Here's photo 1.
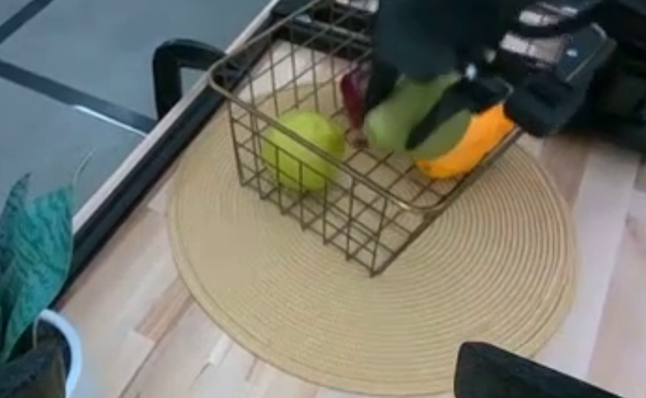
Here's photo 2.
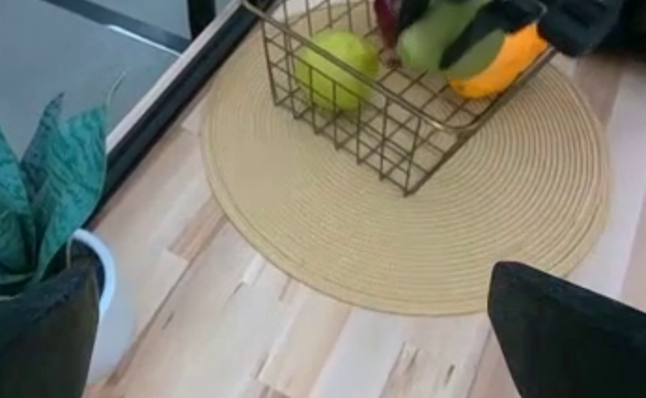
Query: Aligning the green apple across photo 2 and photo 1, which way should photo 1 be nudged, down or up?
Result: up
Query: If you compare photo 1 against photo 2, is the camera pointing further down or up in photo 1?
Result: up
